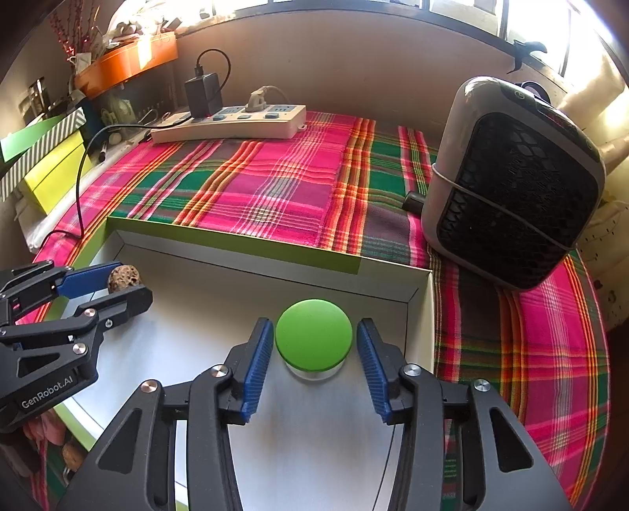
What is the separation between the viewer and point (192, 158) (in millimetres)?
259

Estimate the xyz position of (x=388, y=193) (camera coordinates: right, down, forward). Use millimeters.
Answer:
(70, -64, 208)

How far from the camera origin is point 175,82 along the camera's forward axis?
379mm

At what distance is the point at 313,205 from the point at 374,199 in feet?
0.174

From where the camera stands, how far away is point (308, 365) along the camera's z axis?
92mm

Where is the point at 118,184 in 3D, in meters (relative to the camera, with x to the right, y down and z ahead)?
(-0.265, -0.108, 0.238)

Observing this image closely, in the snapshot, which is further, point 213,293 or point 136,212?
point 136,212

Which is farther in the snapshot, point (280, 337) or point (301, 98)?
point (301, 98)

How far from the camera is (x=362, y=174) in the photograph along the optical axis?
22.6 cm

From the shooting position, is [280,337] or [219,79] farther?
[219,79]

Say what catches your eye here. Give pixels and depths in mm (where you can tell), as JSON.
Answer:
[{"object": "grey fan heater", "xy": [515, 185]}, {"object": "green lid", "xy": [313, 335], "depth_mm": 99}]

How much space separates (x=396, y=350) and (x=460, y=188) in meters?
0.097

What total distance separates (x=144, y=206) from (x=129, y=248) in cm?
6.1

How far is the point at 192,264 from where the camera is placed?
0.511ft

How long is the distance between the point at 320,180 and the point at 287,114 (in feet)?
0.425

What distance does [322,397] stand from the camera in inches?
4.31

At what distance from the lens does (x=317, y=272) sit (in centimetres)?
13.3

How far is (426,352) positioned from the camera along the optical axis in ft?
0.302
